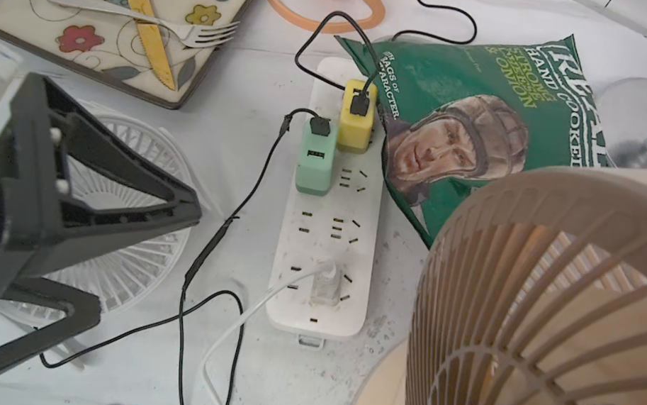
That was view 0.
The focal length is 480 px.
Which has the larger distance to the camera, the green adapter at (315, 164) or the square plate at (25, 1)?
The square plate.
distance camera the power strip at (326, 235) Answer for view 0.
376 millimeters.
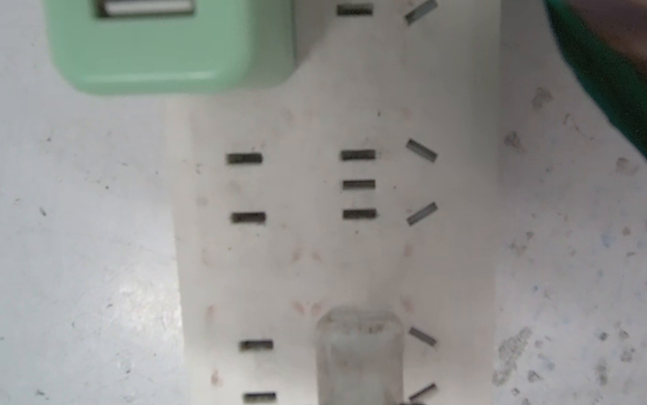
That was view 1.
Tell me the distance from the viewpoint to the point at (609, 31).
65 millimeters.
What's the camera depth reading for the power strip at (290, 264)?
113 millimeters.
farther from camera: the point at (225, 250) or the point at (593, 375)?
The point at (593, 375).
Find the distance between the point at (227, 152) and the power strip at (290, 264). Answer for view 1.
28 millimeters.
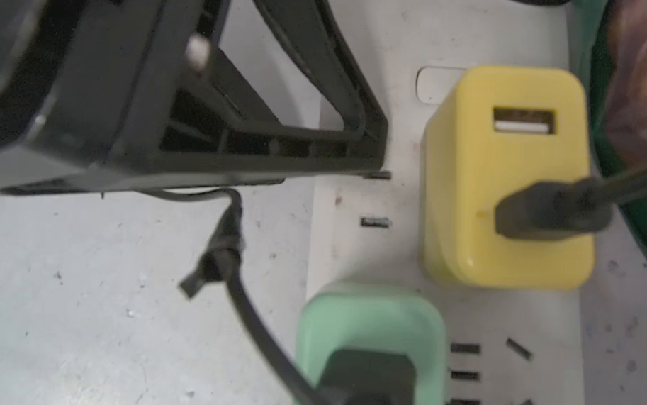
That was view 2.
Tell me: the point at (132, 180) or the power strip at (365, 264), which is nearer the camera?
The point at (132, 180).
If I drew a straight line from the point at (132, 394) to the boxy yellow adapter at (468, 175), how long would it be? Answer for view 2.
128 millimeters.
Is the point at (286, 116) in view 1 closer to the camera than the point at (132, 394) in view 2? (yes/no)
Yes.
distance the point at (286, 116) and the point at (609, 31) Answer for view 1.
65 millimeters.
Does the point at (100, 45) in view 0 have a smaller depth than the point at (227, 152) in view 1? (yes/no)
No.
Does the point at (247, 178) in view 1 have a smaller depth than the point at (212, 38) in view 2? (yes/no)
No.
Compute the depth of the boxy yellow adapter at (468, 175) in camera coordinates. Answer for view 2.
89 millimeters.
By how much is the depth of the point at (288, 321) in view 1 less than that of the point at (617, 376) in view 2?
34 millimeters.
